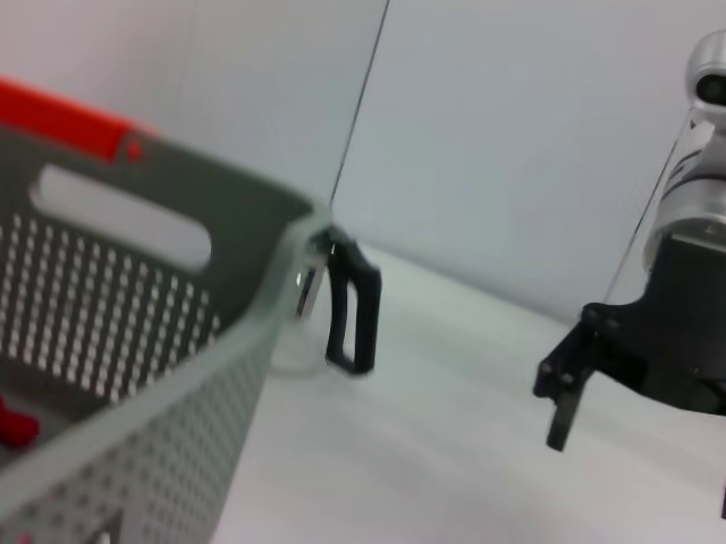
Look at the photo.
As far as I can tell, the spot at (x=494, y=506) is 0.47 meters from the camera.
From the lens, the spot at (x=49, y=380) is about 0.41 meters away.
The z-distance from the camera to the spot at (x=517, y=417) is 0.61 meters.
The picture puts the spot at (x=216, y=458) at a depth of 0.29 meters.
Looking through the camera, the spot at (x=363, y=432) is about 0.51 meters away.
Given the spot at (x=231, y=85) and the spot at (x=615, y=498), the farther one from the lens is the spot at (x=231, y=85).
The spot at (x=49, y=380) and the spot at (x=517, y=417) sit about 0.38 meters from each other.
